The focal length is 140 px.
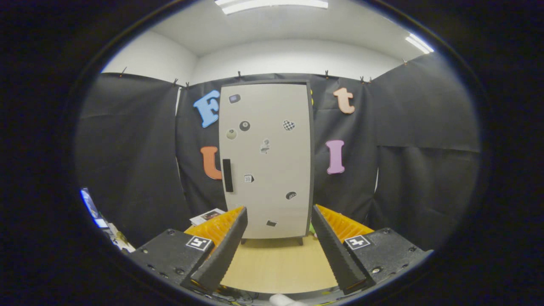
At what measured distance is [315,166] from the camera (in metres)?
1.067

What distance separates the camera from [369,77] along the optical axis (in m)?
0.982

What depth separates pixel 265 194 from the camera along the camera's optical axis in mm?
566

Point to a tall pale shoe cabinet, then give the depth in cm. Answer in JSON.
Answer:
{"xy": [266, 159], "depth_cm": 54.6}

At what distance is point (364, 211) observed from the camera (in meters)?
1.086

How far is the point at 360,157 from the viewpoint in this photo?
1.043 meters

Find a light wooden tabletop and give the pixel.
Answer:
(278,263)

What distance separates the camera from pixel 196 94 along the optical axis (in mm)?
1048

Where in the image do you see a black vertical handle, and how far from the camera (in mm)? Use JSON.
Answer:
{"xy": [228, 174], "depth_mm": 556}

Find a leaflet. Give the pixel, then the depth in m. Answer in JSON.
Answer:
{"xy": [207, 216], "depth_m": 0.787}

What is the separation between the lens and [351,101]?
1006 mm

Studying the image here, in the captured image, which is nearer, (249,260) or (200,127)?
(249,260)

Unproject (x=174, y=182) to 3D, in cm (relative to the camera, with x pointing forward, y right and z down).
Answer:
(94.2, -86.9, 23.9)

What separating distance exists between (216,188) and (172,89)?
45.93 inches

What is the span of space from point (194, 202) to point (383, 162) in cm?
170.3

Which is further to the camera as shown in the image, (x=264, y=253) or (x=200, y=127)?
(x=200, y=127)

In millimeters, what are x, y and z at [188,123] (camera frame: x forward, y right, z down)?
(1026, -791, -364)

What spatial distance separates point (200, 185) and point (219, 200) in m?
0.216

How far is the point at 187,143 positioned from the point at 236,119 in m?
0.768

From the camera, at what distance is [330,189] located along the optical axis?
3.555 ft

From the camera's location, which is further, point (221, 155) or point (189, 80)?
point (189, 80)
